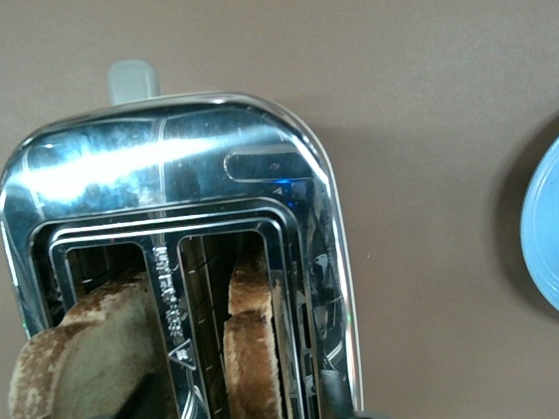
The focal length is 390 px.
how much do we translate the arm in the plane perpendicular to the gripper's axis to target the toaster at column 158, row 184 -> 3.2 cm to the left, then 8.6 cm up.
What's the left-right and up-down distance between where the gripper is pointing and the blue plate at column 552, row 209? -> 23.4 cm to the right, then 7.6 cm up.
How far is the blue plate at column 552, row 209 beyond where the jaws currently end, along the gripper axis? -> Approximately 14.3 cm.
